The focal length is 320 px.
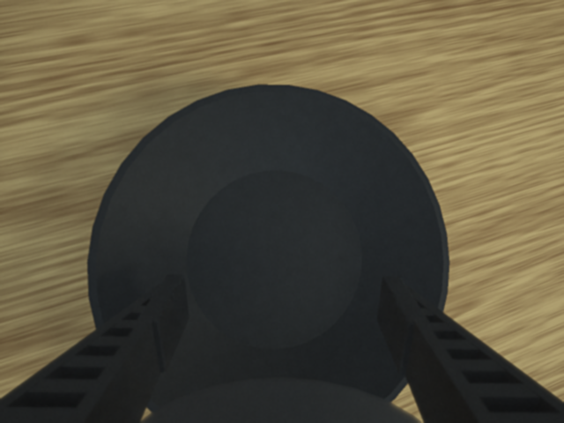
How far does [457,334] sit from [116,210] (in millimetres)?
120

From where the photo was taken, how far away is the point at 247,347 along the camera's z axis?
0.14 m

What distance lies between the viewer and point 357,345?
0.473ft

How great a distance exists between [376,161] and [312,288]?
2.58 inches

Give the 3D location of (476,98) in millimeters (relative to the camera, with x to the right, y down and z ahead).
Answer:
(107, -62, 175)

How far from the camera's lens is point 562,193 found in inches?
7.11

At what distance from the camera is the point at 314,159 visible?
149 millimetres

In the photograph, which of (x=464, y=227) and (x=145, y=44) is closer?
(x=145, y=44)

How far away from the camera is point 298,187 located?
0.494 feet

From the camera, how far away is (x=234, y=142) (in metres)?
0.14

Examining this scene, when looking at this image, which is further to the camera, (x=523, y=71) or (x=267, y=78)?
(x=523, y=71)

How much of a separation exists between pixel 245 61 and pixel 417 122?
94 millimetres

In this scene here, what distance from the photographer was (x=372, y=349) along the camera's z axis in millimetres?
142

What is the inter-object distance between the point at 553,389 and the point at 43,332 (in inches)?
10.01

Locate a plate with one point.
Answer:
(270,238)

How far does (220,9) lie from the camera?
15.4 cm

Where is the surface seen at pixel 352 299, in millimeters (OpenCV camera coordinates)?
(33, 42, 152)
